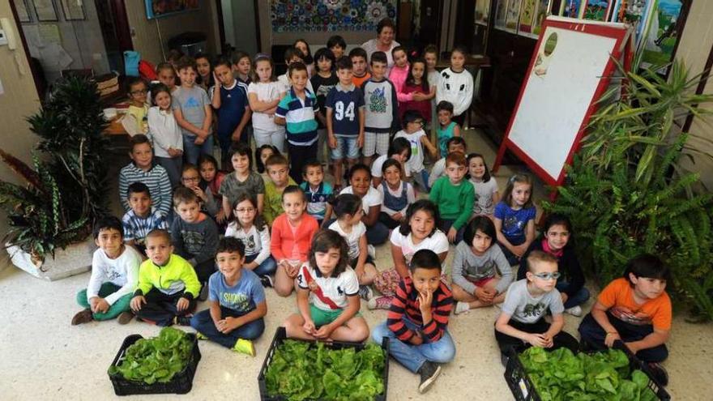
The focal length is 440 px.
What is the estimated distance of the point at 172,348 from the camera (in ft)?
6.62

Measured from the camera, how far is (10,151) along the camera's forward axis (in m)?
3.01

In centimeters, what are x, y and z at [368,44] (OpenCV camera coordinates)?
(12, -162, 456)

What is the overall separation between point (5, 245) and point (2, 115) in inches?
34.4

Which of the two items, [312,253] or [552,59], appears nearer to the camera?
[312,253]

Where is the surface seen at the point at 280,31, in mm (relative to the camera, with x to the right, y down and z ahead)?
(-1220, -2727, 7094)

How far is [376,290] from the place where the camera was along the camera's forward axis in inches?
107

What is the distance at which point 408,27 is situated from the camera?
7.23 m

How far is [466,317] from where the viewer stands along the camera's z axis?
8.20 ft

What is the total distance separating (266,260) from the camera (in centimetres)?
283

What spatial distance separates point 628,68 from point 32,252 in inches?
155

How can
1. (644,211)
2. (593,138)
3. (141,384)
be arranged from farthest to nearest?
(593,138)
(644,211)
(141,384)

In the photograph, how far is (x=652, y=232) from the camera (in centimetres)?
230

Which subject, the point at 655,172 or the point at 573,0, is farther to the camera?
the point at 573,0

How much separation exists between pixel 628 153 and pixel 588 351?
1.28 metres

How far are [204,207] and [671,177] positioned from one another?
3.10 metres

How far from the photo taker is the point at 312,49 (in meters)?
6.99

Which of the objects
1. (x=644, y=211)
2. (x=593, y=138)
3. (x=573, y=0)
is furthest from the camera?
(x=573, y=0)

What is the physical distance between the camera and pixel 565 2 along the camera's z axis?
3.68m

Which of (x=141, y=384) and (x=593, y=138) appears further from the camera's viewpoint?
(x=593, y=138)

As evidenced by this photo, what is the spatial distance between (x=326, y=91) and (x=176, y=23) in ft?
12.8

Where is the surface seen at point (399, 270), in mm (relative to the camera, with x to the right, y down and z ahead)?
(251, 416, 2598)

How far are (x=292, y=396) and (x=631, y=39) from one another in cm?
286
